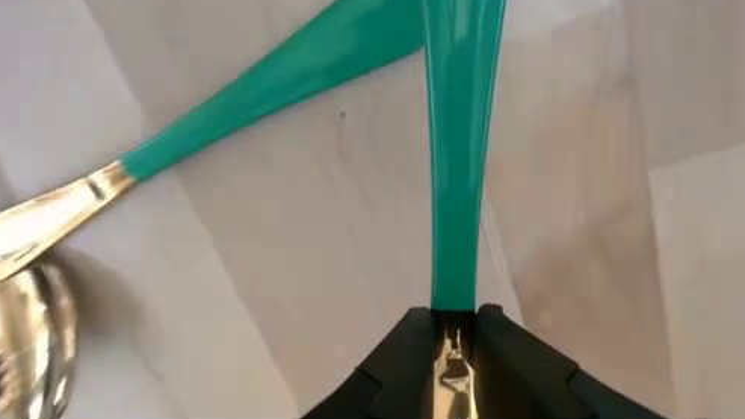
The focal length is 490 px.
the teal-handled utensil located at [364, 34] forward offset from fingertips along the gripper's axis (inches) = 2.1
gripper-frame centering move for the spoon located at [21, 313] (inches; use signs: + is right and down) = (-5.5, 0.8)
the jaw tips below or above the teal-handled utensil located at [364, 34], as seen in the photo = below
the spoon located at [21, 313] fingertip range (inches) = 5.8
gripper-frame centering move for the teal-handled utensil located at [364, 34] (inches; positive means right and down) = (-0.9, -2.5)
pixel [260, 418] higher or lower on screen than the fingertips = lower
